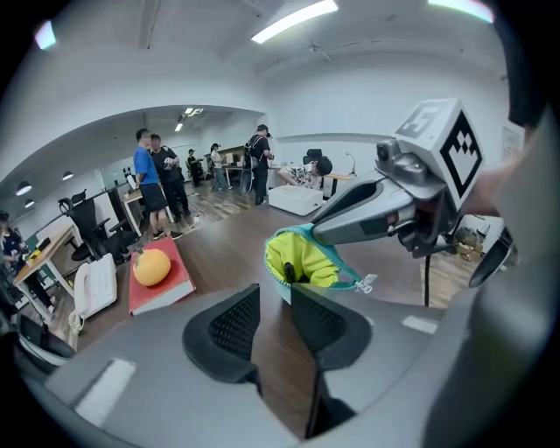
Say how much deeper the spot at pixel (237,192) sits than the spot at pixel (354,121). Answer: I'd say 7.0 ft.
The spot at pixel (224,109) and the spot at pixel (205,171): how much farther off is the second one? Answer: by 9.2 ft
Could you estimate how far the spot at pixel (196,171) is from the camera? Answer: About 15.6 ft from the camera.
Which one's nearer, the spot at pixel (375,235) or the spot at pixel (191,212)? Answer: That would be the spot at pixel (375,235).
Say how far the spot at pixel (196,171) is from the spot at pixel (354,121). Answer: Close to 18.2 ft.
